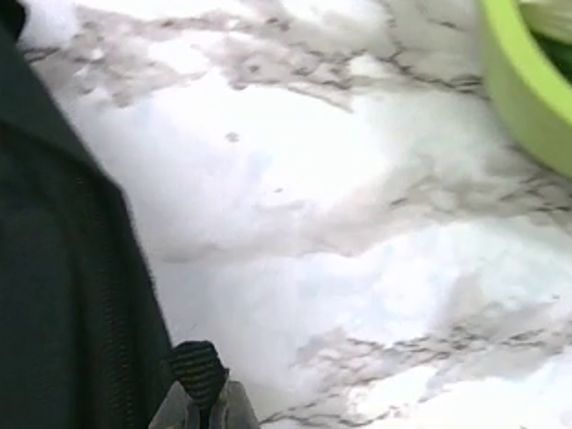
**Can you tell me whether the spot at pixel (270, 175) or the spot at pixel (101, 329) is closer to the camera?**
The spot at pixel (101, 329).

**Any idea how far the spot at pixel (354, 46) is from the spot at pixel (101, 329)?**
14.9 cm.

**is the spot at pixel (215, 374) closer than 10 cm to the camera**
No.

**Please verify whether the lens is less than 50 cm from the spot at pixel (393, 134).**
Yes.

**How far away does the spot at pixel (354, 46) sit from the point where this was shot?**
29.4 cm.

